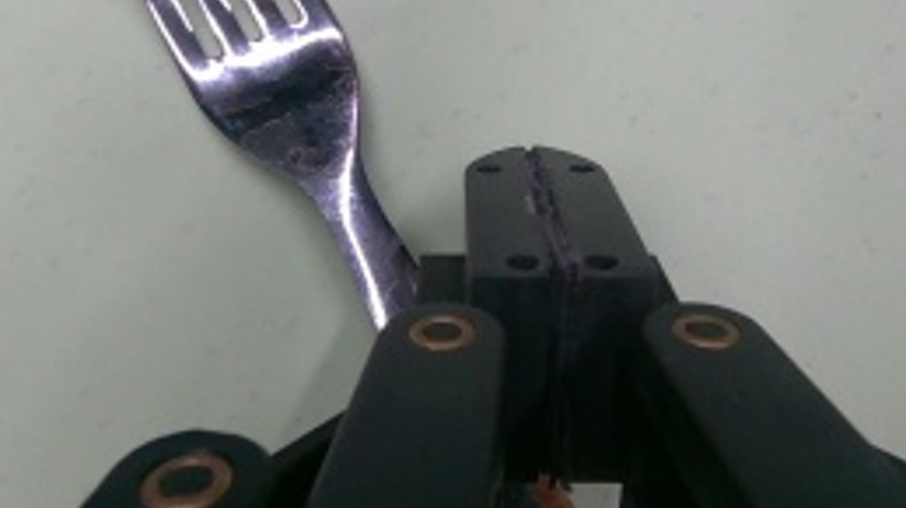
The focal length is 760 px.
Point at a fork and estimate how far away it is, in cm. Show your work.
Position in the image: (274, 89)
Endpoints: (194, 91), (333, 17)
Size in the image = √((333 - 194)² + (91 - 17)²) = 157 px
Actual size ≈ 2.4 cm
Distance = focal length · actual size / size in the image = 760 · 2.4 / 157 = 11.6 cm
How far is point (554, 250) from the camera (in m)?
0.085
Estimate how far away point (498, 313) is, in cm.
8.1
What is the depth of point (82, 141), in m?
0.112
